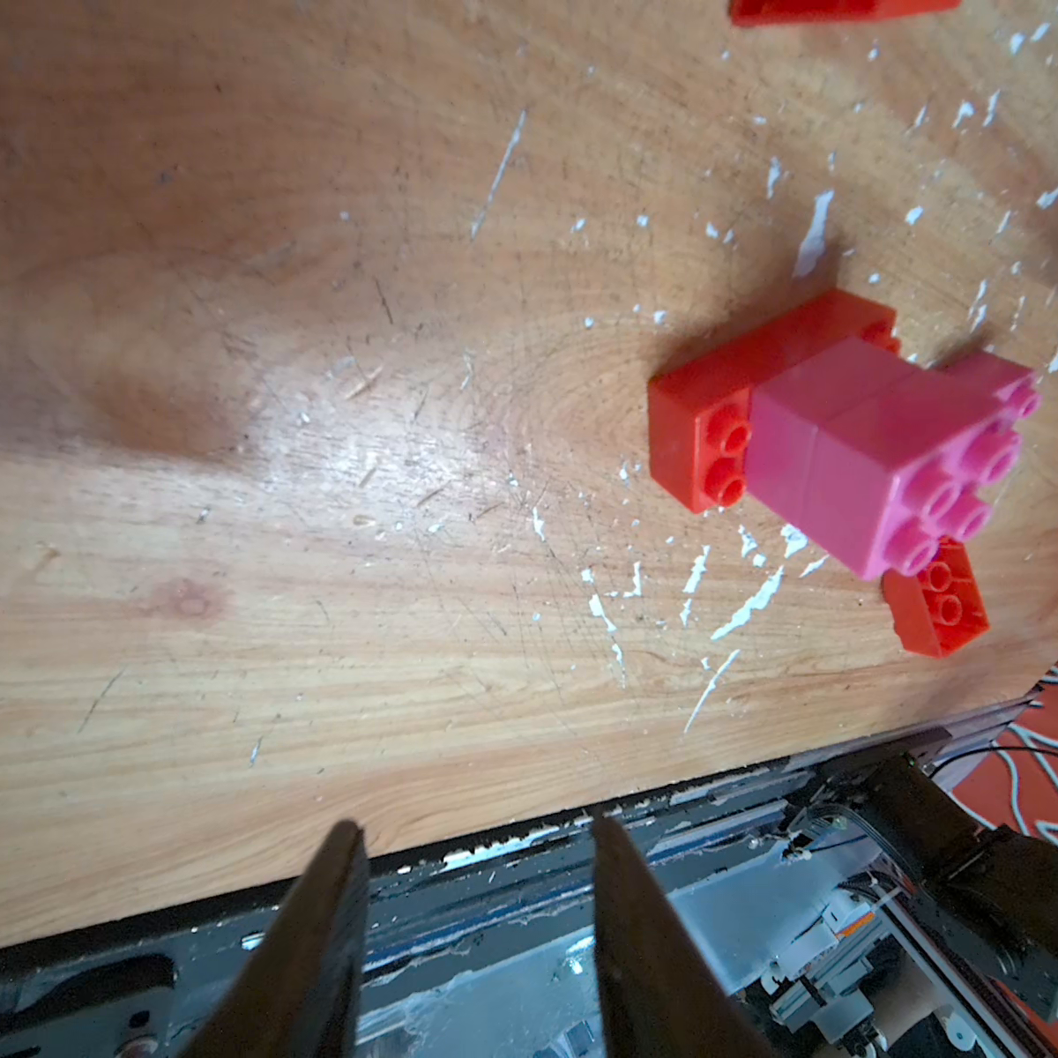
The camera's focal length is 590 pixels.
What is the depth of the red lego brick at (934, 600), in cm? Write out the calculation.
Actual size ≈ 3.9 cm
Edge pixels: (893, 614), (977, 587)
Size in the image = sqrt((977 - 893)^2 + (614 - 587)^2) = 88 px
Depth = focal length * actual size / size in the image = 590 * 3.9 / 88 = 26.1 cm
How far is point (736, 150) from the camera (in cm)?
12.8
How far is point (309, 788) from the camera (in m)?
0.181
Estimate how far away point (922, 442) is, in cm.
11.7
